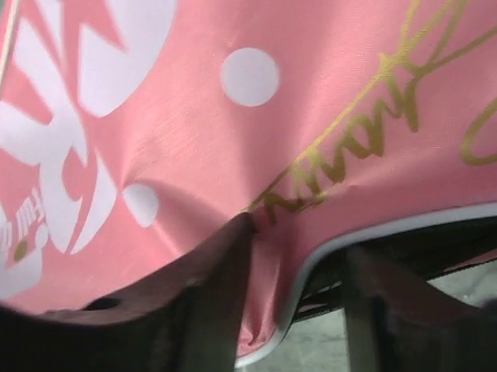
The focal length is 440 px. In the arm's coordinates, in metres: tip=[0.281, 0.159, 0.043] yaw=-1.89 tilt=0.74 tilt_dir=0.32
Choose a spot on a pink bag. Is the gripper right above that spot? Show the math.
Pink bag: pixel (353, 74)
Going straight down, the gripper lands at: (293, 225)
Offset right in the image ≈ 0.019 m
Offset up in the image ≈ 0.051 m
Image right, in the arm's axes = (cos(yaw), sin(yaw)) = (cos(-1.89), sin(-1.89)) = (-0.314, -0.949)
Image up, in the arm's axes = (-sin(yaw), cos(yaw)) = (0.949, -0.314)
Move = offset right · image right + offset up · image up = 0.019 · (-0.314, -0.949) + 0.051 · (0.949, -0.314) = (0.042, -0.034) m
New position = tip + move = (0.281, 0.159) + (0.042, -0.034) = (0.323, 0.125) m
Distance to move = √(0.042² + (-0.034)²) = 0.054 m
Lined up (within 0.02 m)? 0.054 ≥ 0.02, so no
